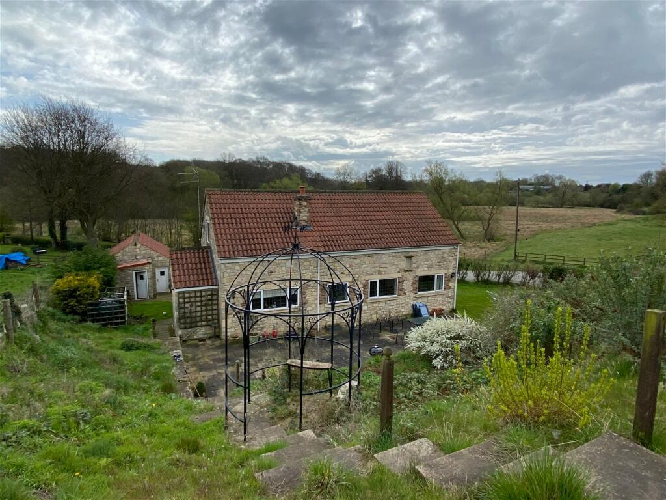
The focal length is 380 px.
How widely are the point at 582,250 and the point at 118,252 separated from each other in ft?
117

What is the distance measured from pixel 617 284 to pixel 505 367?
4.48 m

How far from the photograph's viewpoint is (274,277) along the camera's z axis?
14.8 m

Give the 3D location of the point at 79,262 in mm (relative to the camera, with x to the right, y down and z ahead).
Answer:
(-11730, 586, 17469)

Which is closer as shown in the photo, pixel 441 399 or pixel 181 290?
pixel 441 399

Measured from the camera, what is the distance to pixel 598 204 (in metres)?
60.2

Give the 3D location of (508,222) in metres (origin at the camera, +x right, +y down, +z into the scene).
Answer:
(24.11, -3.70, 51.84)

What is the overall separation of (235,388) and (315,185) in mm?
36729

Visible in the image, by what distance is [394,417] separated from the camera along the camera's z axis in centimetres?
516

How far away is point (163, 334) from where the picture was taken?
14.9 meters

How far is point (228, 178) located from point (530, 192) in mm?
45626

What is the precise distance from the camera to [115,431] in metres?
5.40

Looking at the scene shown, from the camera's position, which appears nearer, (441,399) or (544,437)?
(544,437)

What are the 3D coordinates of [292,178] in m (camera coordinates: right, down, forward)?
(-4.51, -7.97, 41.94)

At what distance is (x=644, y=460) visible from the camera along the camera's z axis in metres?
3.14

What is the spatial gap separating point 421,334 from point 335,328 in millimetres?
6171

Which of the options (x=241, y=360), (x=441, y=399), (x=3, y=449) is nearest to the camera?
(x=3, y=449)

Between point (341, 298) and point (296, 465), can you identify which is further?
point (341, 298)

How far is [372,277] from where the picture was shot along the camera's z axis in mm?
16328

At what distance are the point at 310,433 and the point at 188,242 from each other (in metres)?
30.7

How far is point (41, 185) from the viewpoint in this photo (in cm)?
2472

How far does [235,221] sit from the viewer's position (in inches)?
602

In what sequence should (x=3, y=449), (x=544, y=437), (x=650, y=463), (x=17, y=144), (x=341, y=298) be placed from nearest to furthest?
1. (x=650, y=463)
2. (x=544, y=437)
3. (x=3, y=449)
4. (x=341, y=298)
5. (x=17, y=144)
